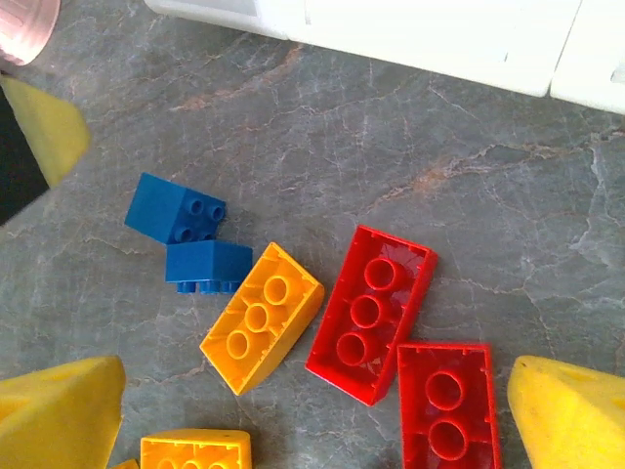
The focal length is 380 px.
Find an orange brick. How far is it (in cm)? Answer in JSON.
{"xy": [263, 318], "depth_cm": 17.9}
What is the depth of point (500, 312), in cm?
14.8
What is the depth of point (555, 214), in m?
0.145
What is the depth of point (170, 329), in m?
0.227
